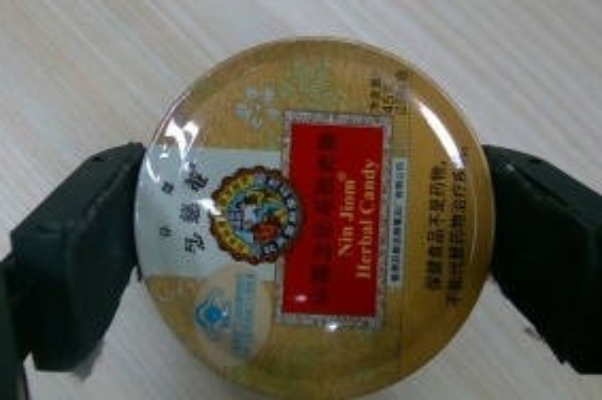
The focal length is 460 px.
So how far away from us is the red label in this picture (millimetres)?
Somewhere near 78mm.
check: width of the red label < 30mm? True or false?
True.
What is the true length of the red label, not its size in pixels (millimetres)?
I'd put the red label at 32mm.
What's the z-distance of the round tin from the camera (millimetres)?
Estimated at 78mm.
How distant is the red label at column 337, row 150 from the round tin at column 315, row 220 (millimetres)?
Around 12mm.
